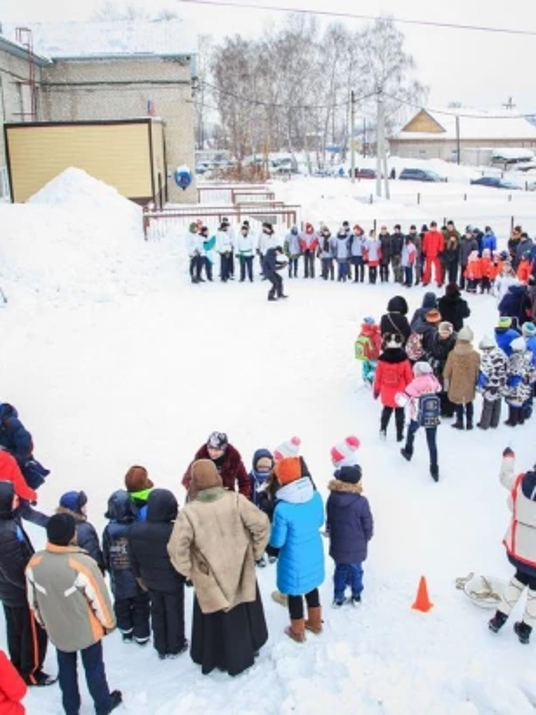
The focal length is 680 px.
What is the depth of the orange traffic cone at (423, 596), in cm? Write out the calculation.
Endpoints: (425, 576), (415, 610)
Physical span ≈ 27.5 cm
Span in pixels = √((425 − 415)² + (610 − 576)²) = 35 px
Depth = focal length × physical span ÷ span in pixels = 680 × 27.5 ÷ 35 = 534.3 cm
